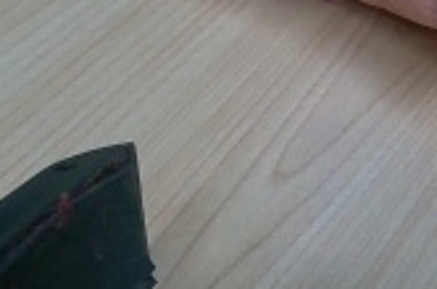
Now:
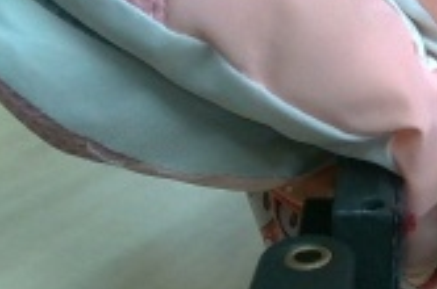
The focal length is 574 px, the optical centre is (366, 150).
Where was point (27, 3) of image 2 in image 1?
moved
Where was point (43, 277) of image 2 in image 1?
out of view
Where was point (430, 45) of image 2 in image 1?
out of view
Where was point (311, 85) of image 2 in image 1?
out of view
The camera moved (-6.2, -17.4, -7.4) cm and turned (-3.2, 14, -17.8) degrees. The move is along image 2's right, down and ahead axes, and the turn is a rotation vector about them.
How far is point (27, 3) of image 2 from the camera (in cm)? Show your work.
Match in image 1: it moved, so can't triangulate
Depth by eye ≈ 7.5 cm
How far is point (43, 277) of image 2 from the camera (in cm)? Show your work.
Match in image 1: out of view, so can't triangulate
Depth by eye ≈ 22.2 cm
